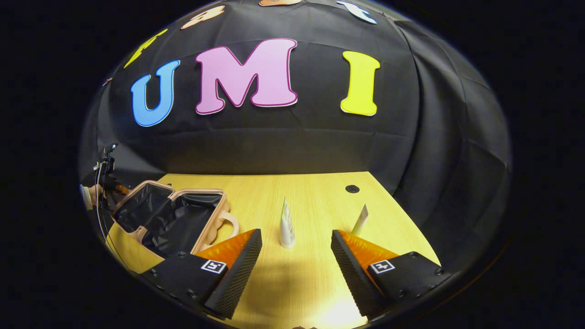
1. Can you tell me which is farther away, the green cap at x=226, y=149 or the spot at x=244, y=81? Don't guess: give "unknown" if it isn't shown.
unknown
2. Find an open pink suitcase and give the pixel. Don't guess: give "unknown" if it isn't shown.
x=173, y=219
3. Locate the table with one point. Don't guess: give "unknown" if it isn't shown.
x=311, y=200
4. I need to know which is nearer the camera, the white tube at x=287, y=226 or the spot at x=270, y=67. Don't guess: give "unknown" if it isn't shown.
white tube at x=287, y=226
